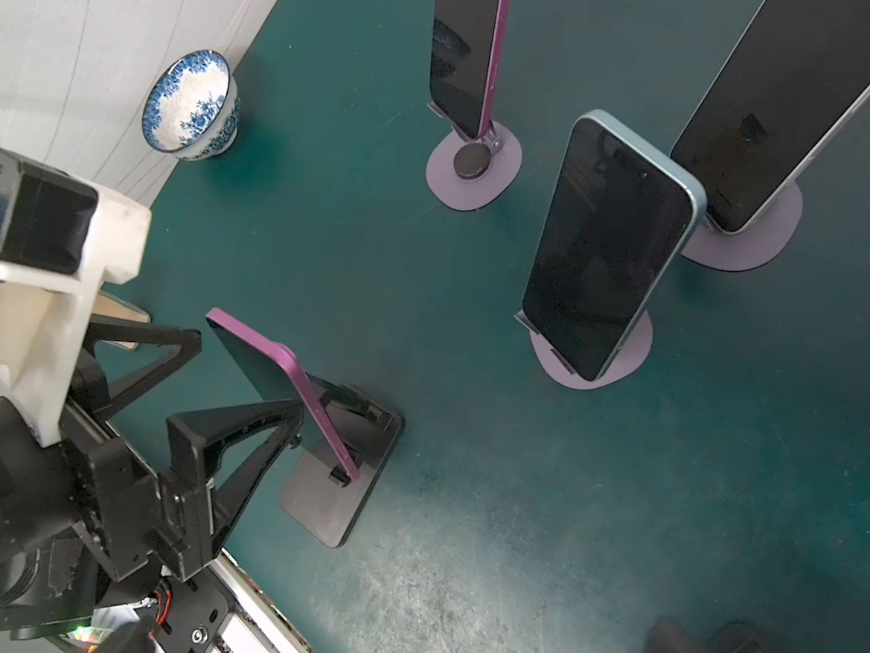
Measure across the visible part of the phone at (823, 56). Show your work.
True span ~ 7.0 cm
Edge pixels: (763, 2), (868, 97)
Span in pixels = sqrt((868 - 763)**2 + (97 - 2)**2) = 142 px
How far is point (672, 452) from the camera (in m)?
0.341
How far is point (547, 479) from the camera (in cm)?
36.5
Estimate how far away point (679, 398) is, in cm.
34.8
